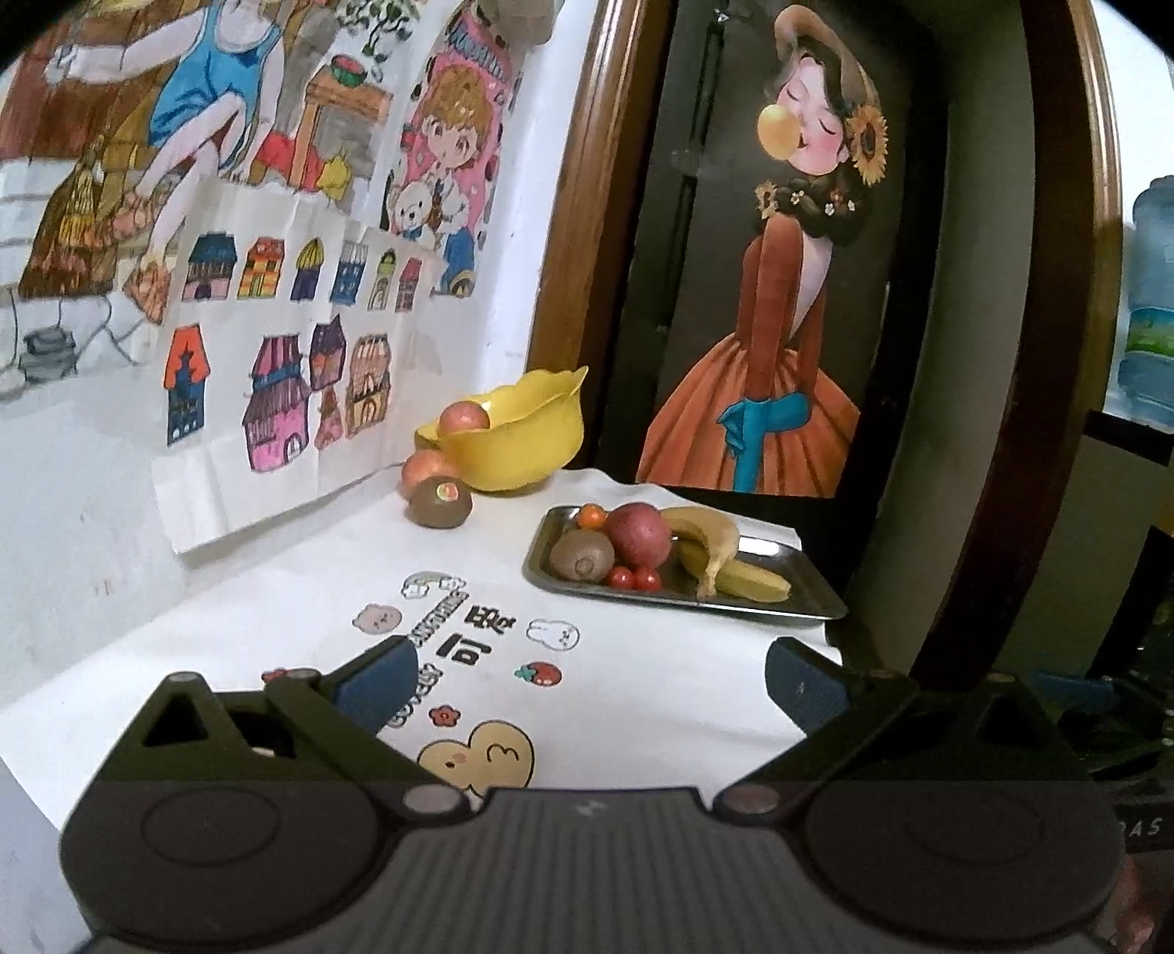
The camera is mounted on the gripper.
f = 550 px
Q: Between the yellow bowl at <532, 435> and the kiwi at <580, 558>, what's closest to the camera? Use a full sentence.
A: Between the yellow bowl at <532, 435> and the kiwi at <580, 558>, the one closer to the camera is the kiwi.
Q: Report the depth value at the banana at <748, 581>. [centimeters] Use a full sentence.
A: In this image, the depth of the banana at <748, 581> is roughly 50 centimeters.
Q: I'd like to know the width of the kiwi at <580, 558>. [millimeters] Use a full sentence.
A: In reality, the kiwi at <580, 558> is 56 millimeters wide.
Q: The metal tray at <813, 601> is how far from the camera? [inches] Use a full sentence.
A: Seen from the camera, the metal tray at <813, 601> lies at a depth of 20 inches.
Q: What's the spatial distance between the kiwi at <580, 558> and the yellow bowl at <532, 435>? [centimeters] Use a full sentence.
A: The distance separating the kiwi at <580, 558> and the yellow bowl at <532, 435> is roughly 19 centimeters.
